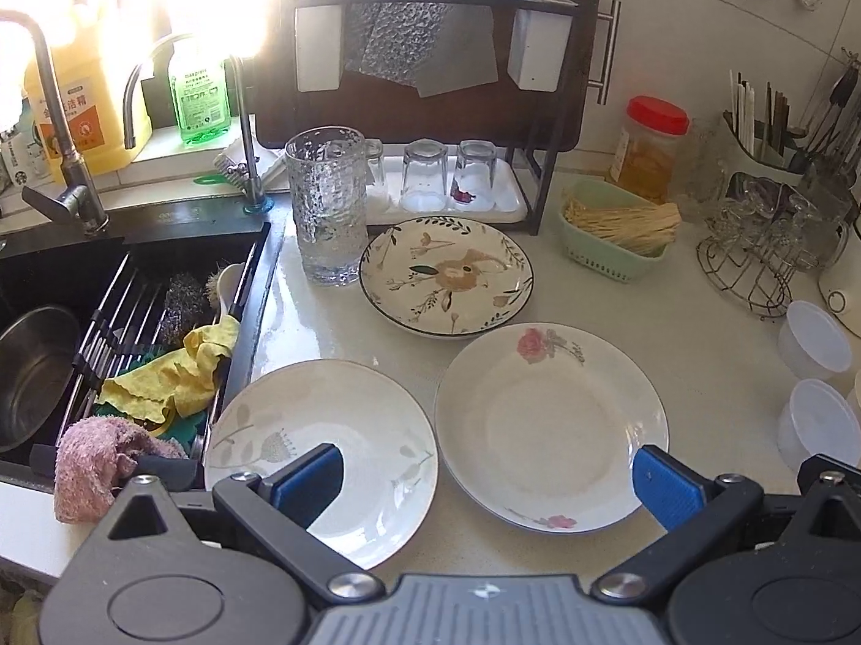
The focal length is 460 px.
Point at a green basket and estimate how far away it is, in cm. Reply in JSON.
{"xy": [593, 252], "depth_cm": 51.0}
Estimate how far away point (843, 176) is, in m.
0.626
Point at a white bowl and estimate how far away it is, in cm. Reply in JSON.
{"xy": [814, 360], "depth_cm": 45.2}
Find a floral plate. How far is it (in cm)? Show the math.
Position in the image: (436, 274)
Edges: (360, 276), (532, 276)
Span in the image = 532 − 360 = 172 px
Real span ≈ 18.1 cm
Distance from the camera = focal length × real span / span in the image = 460 × 18.1 / 172 = 48.4 cm
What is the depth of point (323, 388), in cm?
36.9
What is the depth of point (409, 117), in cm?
51.0
